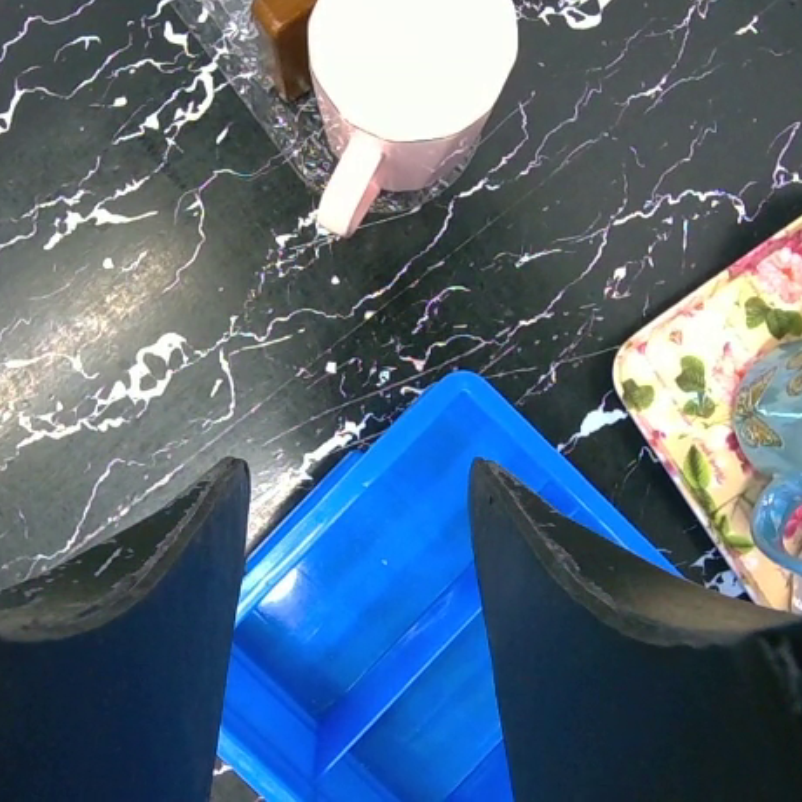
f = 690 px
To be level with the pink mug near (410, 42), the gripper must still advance 20 centimeters.
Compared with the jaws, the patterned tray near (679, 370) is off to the right.
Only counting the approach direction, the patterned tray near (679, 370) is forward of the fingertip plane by 18 centimeters.
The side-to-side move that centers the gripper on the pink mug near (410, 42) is 2 centimeters right.
